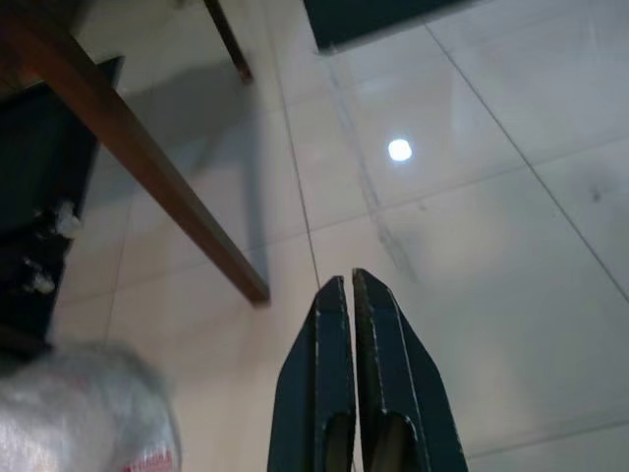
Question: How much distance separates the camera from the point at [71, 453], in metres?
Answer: It's roughly 0.598 m from the lens.

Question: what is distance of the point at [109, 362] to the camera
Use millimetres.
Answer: It's 889 mm away.

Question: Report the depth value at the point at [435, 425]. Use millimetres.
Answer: Maybe 66 mm.

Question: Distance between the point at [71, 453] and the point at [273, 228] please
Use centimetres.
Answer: roughly 60.4 cm

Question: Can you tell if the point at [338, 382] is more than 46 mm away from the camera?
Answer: Yep.

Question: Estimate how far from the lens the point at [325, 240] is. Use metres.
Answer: It's roughly 0.954 m from the lens.

